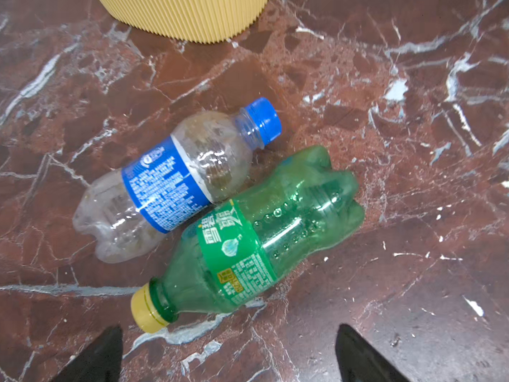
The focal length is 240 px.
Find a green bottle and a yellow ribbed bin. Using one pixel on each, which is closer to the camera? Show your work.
Green bottle: at (295, 214), depth: about 13.6 cm
Yellow ribbed bin: at (204, 15), depth: about 21.3 cm
Comparison: 13.6 < 21.3
Closer: green bottle
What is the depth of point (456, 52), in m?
0.195
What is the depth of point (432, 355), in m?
0.161
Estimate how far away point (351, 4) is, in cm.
22.1
